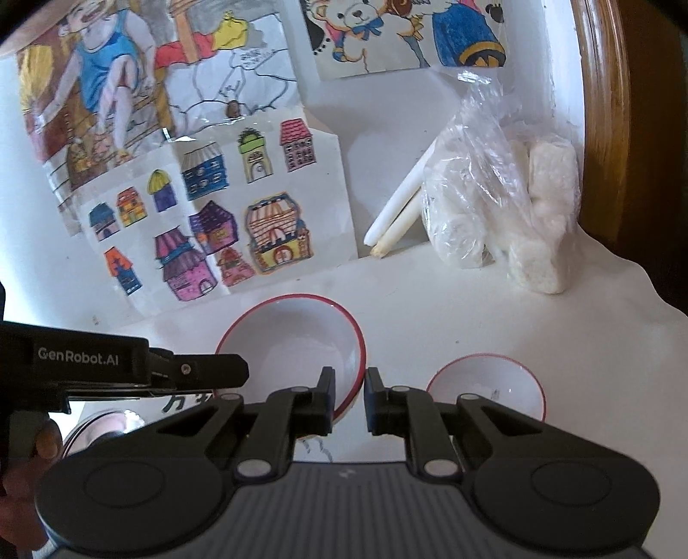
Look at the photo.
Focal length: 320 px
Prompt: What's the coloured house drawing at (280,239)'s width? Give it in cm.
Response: It measures about 7.3cm.

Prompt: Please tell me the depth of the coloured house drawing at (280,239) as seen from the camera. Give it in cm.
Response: Maybe 40.1cm.

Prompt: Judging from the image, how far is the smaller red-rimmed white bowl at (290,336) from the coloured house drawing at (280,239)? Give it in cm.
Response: I'd say 24.5cm.

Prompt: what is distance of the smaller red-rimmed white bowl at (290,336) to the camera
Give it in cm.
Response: About 18.2cm.

